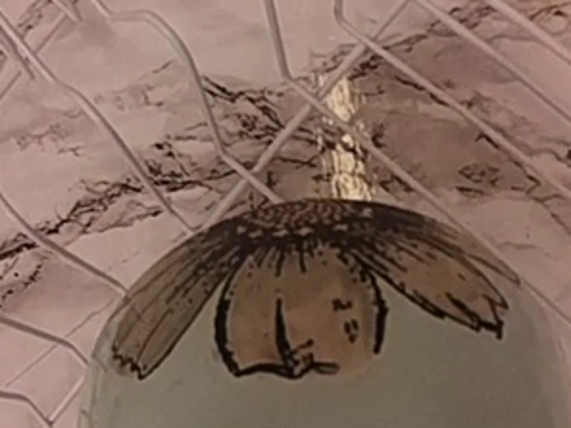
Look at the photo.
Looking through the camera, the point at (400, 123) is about 23.6 centimeters away.
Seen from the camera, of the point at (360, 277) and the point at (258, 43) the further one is the point at (258, 43).
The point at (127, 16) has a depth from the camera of 27.1 centimeters.
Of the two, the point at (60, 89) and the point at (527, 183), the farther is the point at (60, 89).
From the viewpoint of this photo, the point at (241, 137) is 25.0 centimeters away.
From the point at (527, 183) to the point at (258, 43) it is 11.6 centimeters.
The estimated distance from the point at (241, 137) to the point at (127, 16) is 7.8 centimeters.
